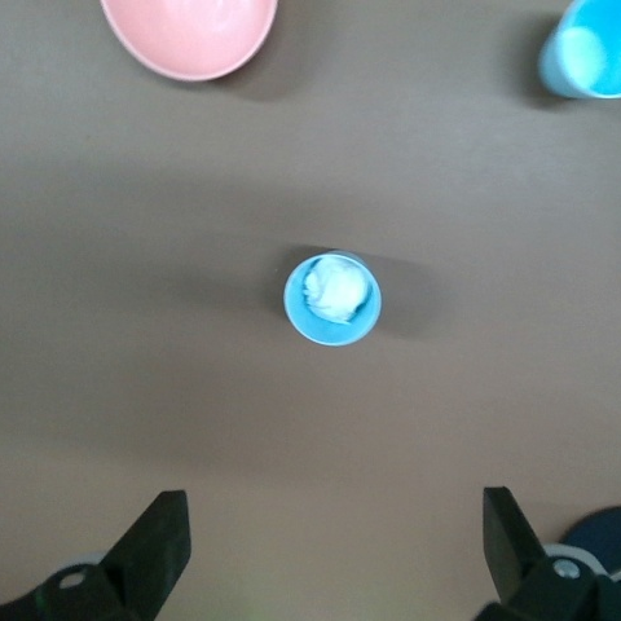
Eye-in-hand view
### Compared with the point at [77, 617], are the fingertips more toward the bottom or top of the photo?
The fingertips are closer to the top edge than the point at [77, 617].

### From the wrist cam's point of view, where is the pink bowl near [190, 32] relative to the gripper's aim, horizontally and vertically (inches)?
Aiming the tool tip at the pink bowl without moving forward requires 5.4 inches left and 10.4 inches up.

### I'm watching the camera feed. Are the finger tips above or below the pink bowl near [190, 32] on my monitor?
In the image, the finger tips are below the pink bowl near [190, 32].

